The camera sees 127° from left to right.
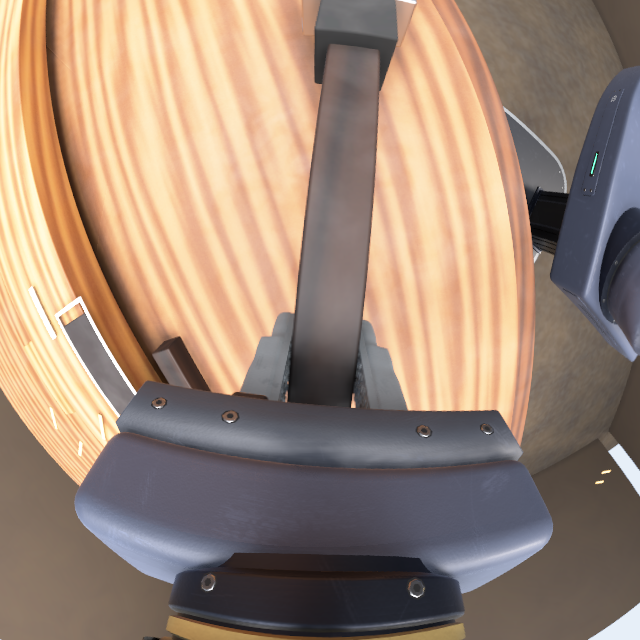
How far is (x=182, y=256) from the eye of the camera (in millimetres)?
253

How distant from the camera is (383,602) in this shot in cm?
2.6

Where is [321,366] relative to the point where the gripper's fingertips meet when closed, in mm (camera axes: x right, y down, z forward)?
(-1, 14, -38)

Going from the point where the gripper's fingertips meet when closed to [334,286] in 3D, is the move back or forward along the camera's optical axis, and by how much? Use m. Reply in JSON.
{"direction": "back", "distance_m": 0.041}

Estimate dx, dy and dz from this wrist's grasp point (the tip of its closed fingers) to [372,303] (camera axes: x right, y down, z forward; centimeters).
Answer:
(4.8, -2.2, 10.6)

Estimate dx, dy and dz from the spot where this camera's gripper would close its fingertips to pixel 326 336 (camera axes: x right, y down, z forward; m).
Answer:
(0.001, 0.001, -0.039)

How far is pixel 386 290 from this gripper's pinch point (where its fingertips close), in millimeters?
122

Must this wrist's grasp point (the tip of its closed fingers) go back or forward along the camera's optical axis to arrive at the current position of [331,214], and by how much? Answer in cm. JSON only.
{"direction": "back", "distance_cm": 4.4}

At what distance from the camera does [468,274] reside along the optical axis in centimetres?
25.5

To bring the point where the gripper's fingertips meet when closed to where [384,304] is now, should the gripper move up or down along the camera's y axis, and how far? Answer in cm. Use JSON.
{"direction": "up", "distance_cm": 2.1}

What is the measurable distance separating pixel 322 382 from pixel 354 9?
0.688ft

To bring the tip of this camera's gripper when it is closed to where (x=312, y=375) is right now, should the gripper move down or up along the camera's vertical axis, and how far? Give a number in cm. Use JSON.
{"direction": "down", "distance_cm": 1.8}

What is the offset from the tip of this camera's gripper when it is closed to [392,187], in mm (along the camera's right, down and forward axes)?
(60, -120, 62)

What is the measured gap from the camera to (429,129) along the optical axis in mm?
201

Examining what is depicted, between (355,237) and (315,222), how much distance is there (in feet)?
0.061

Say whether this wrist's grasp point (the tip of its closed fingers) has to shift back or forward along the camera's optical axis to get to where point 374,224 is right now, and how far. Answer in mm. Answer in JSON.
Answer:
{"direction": "forward", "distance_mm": 76}

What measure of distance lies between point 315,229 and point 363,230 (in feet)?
0.068

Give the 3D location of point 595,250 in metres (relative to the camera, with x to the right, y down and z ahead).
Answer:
(0.329, -0.083, 0.227)

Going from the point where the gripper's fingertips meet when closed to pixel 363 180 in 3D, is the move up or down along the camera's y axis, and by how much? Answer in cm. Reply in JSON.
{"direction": "up", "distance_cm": 6.9}

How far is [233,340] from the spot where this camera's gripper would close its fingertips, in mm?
156
